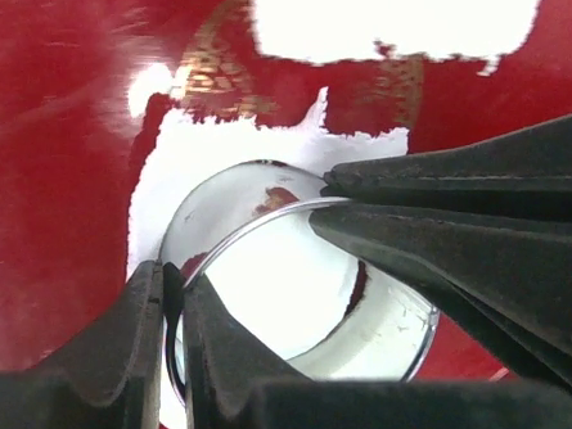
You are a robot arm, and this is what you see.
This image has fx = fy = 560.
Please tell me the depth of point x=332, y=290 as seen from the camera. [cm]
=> Its depth is about 17 centimeters.
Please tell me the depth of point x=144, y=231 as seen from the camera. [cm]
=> Its depth is about 15 centimeters.
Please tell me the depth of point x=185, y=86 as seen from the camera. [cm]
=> Its depth is about 14 centimeters.
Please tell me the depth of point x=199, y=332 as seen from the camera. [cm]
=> Its depth is about 10 centimeters.
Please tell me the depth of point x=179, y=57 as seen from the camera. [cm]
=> Its depth is about 13 centimeters.
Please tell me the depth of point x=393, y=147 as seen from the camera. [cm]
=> Its depth is about 17 centimeters.
